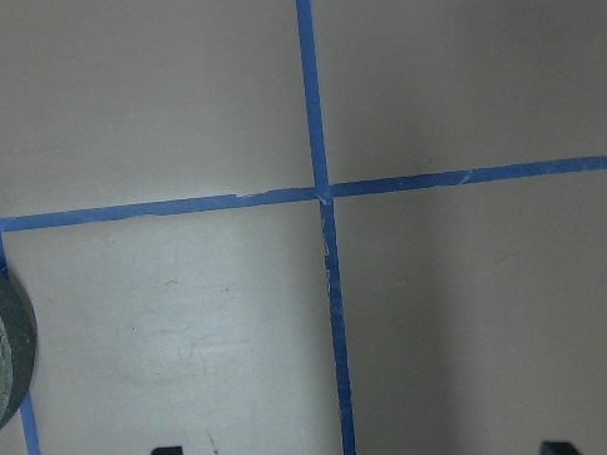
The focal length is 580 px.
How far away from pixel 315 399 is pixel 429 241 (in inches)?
5.87

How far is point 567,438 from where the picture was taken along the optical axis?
0.449 metres

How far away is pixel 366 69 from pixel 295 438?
11.11 inches

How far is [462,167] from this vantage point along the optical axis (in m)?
0.422

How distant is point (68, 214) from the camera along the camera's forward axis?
425 millimetres

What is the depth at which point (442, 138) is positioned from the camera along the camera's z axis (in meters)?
0.420

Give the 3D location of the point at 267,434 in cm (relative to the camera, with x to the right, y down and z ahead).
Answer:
(-2.8, 16.1, 44.7)

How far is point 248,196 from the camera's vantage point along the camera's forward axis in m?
0.424

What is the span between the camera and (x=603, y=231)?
42.9 cm

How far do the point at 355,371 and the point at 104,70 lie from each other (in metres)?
0.285

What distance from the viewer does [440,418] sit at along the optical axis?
446 mm

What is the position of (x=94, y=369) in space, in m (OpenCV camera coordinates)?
(-0.158, 0.107, 0.439)

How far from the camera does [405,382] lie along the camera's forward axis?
0.442m

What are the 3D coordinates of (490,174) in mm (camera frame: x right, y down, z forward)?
(136, -38, 423)

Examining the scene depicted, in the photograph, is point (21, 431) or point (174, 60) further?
point (21, 431)

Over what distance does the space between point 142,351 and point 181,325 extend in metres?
0.036

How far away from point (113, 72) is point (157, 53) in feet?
0.110

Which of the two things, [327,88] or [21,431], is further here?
[21,431]

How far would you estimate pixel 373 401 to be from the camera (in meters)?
0.444

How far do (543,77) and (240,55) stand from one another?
21.5 cm
